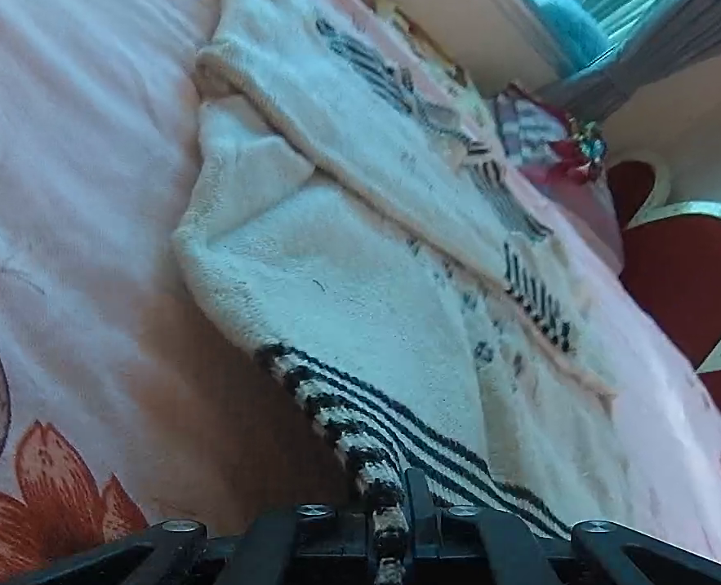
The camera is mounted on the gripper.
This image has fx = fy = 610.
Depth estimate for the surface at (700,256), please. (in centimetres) It's 174.6 centimetres away.
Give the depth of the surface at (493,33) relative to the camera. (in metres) It's 2.000 metres away.
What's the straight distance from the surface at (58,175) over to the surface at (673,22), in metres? Best guess: 2.252 metres.
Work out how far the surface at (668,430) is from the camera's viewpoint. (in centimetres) Looks like 64.8 centimetres.
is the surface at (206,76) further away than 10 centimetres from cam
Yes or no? Yes
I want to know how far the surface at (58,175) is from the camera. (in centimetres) About 17.8 centimetres.
